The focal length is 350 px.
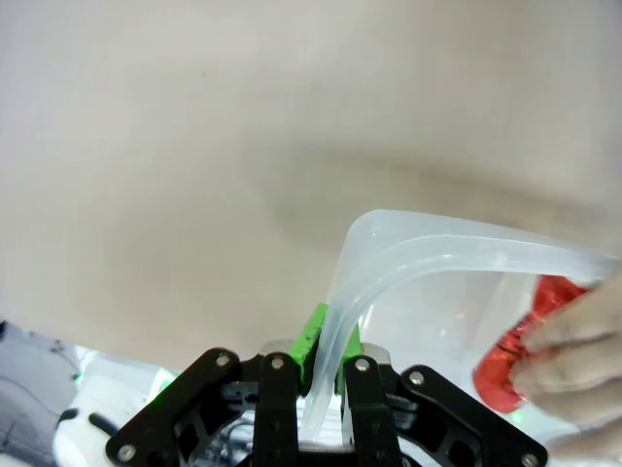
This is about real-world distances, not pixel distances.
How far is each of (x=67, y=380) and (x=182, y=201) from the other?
5.755 feet

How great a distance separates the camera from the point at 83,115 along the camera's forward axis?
27.4cm

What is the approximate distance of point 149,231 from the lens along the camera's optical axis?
31.7 centimetres

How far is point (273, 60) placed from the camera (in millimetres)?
294

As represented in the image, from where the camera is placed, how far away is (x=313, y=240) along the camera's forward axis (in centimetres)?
34.8

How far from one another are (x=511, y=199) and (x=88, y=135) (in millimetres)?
431

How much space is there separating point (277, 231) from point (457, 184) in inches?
7.30

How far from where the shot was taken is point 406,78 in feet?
0.95

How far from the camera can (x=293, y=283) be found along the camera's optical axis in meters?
0.36

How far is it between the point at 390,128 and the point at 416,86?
0.05 m

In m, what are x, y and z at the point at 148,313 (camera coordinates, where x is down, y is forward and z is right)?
(0.076, 0.341, -0.163)

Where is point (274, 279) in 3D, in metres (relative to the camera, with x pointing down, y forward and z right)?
(0.039, 0.352, -0.029)

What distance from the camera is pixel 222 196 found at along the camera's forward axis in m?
0.32

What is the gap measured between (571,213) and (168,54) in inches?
18.37

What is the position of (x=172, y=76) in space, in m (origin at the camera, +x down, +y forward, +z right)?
(-0.149, 0.281, -0.119)

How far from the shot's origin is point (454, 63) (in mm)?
280

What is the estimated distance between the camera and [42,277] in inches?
12.21

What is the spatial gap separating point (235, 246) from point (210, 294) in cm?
5.7
